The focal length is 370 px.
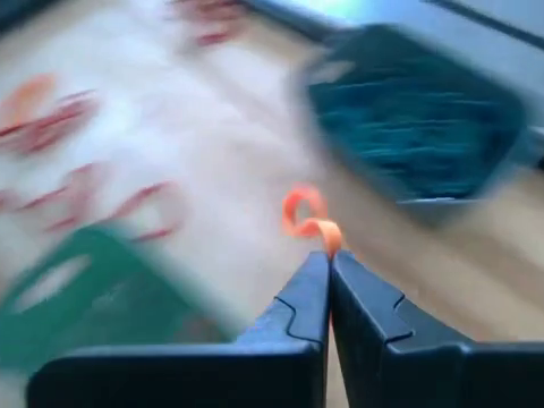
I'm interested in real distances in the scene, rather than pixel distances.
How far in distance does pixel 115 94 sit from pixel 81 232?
7.16 inches

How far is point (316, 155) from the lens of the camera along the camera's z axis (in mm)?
298

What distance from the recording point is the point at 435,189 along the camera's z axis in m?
0.232

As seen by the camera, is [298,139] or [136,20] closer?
[298,139]

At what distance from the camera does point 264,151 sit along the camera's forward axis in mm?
309

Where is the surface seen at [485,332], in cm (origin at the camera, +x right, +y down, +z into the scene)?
(13.3, 8.0, 21.8)

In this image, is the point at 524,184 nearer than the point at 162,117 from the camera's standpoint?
Yes

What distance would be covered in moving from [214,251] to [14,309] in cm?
12.4

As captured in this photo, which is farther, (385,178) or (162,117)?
(162,117)

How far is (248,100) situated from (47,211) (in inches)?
7.60

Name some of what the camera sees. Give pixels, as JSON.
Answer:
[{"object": "orange rubber band", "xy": [308, 213]}]

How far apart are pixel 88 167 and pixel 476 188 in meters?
0.306

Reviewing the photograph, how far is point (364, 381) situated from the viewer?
6.9 cm

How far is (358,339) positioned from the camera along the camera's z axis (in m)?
0.071

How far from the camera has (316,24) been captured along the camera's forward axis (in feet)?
1.136

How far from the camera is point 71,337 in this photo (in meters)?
0.251

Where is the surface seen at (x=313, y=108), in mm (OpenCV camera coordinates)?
(31, -70, 270)

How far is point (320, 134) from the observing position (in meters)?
0.266
